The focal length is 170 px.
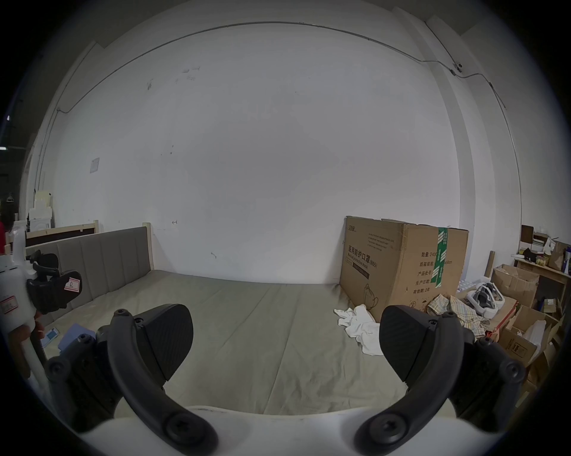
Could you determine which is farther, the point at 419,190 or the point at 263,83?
the point at 419,190

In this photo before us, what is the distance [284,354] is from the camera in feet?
1.637

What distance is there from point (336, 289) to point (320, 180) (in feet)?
2.487

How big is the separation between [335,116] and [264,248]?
1120 mm

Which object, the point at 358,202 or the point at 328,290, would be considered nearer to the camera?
the point at 328,290

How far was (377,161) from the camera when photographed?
1104mm

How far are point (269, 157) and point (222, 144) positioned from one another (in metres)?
0.364

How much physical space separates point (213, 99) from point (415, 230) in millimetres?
1586

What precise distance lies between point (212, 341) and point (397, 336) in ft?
2.225

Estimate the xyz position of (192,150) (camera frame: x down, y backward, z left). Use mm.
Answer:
(-595, -1069, 700)

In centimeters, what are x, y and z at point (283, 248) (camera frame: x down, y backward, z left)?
(13.7, -115.7, 1.4)

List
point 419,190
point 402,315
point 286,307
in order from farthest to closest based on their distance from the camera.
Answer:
point 419,190, point 286,307, point 402,315

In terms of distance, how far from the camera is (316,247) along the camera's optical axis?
1165 mm

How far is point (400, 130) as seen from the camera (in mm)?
1071

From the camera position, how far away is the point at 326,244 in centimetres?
116.4

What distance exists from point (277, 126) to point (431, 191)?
4.720 feet

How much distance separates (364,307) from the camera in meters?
0.702

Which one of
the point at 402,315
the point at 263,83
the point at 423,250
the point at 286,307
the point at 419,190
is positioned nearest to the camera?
the point at 402,315

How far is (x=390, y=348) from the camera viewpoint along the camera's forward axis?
0.064m

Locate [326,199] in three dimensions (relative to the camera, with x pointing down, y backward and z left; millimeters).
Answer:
(-202, -1132, -287)

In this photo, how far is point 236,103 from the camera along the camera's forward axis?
1.039m

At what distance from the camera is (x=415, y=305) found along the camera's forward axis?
0.565 metres

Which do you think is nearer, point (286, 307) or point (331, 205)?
point (286, 307)
